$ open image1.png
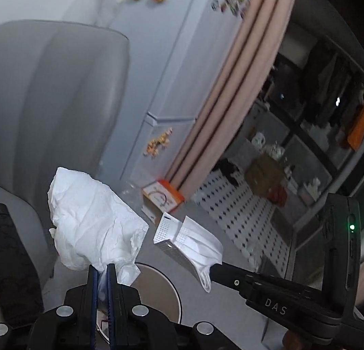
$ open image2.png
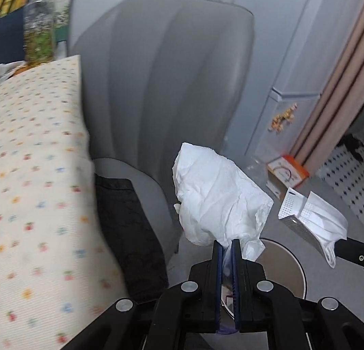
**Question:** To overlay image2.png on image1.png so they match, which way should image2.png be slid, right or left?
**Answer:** left

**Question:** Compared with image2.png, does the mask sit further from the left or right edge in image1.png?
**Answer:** right

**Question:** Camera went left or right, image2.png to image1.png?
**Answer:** right

